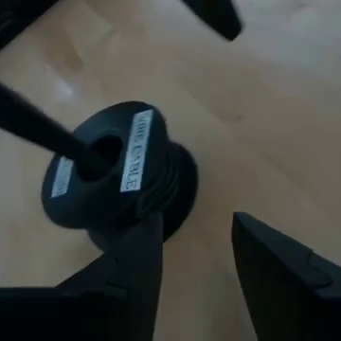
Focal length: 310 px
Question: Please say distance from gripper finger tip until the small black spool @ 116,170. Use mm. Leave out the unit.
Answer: 38

